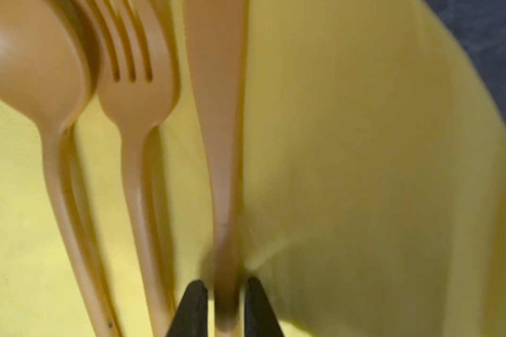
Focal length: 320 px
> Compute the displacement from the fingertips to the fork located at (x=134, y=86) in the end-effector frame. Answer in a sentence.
Along the gripper's own axes, the fork located at (x=134, y=86) is offset from the fingertips by 0.9 in to the left, 2.3 in up and 0.6 in forward.
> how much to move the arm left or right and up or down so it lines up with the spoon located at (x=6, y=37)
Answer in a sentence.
The horizontal and vertical correction to target the spoon located at (x=6, y=37) is 2.0 in to the left and 2.8 in up.
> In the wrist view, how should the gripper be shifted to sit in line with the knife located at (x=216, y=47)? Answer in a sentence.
For a straight-on approach to the knife located at (x=216, y=47), shift the end effector 0.0 in to the left and 2.7 in up.
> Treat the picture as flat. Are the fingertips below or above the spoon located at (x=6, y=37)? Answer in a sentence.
The fingertips appear below the spoon located at (x=6, y=37) in the picture.
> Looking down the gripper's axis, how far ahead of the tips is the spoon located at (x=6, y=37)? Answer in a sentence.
The gripper's remaining advance to be level with the spoon located at (x=6, y=37) is 0.6 in.
